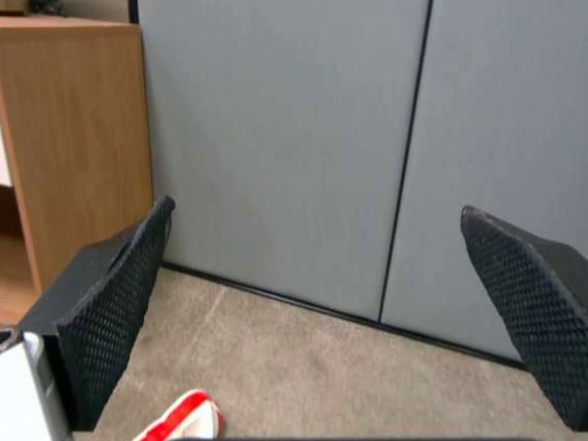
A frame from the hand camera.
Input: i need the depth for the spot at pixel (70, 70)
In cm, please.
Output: 54.5 centimetres
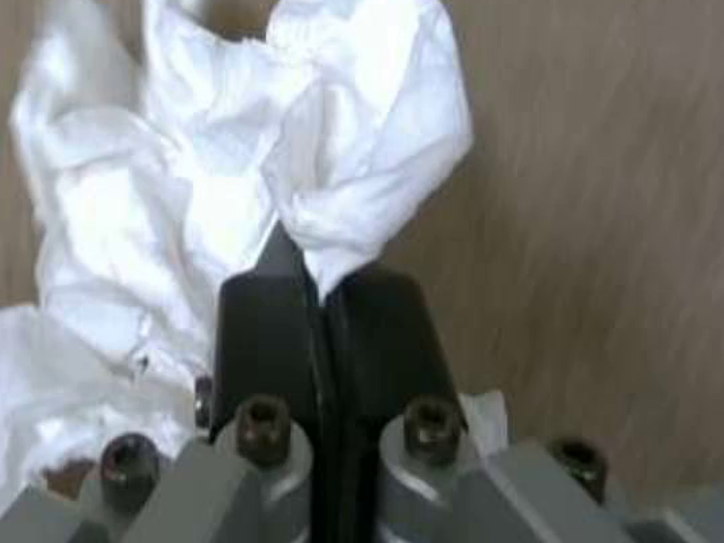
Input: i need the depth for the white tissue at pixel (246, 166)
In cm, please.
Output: 13.7 centimetres
